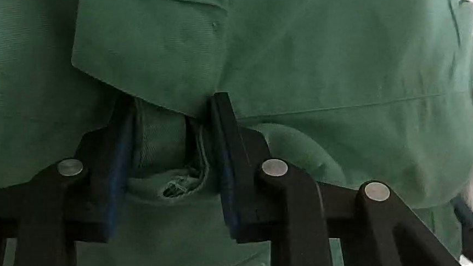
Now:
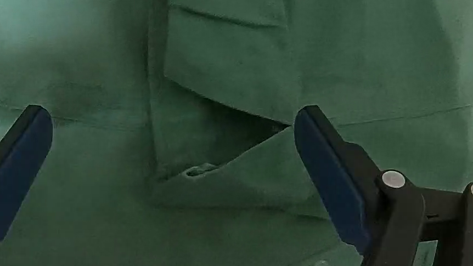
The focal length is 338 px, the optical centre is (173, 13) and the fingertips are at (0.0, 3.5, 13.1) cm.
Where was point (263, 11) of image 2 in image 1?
out of view
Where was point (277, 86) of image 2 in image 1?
[207, 78]
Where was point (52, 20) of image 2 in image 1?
out of view
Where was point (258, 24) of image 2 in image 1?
[193, 2]
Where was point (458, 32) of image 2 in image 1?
[403, 20]
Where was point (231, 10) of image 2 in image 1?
out of view
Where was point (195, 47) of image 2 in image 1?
[113, 28]
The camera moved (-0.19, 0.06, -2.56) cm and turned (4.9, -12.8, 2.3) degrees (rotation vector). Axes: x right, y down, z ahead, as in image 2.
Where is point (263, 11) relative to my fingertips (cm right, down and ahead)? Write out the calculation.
Match in image 1: out of view, so can't triangulate
Estimated depth ≈ 14.6 cm
Right of the camera = (x − centre x) × depth ÷ focal length = (263 − 173) × 14.6 ÷ 338 = 3.9 cm
Down from the camera = (y − centre y) × depth ÷ focal length = (11 − 13) × 14.6 ÷ 338 = -0.1 cm
Offset = (right, down, depth) − fingertips = (3.9, -0.1, 14.6) − (0.0, 3.5, 13.1) = (3.9, -3.6, 1.5) cm
Between the fingers? no
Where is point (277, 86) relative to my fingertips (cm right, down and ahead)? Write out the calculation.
Match in image 1: (207, 78)
Lens distortion: too large to triangulate
Estimated depth ≈ 13.8 cm
Right of the camera ≈ 4.5 cm
Down from the camera ≈ 3.1 cm
Offset = (right, down, depth) − fingertips = (4.5, 3.1, 13.8) − (0.0, 3.5, 13.1) = (4.5, -0.4, 0.7) cm
Between the fingers? maybe
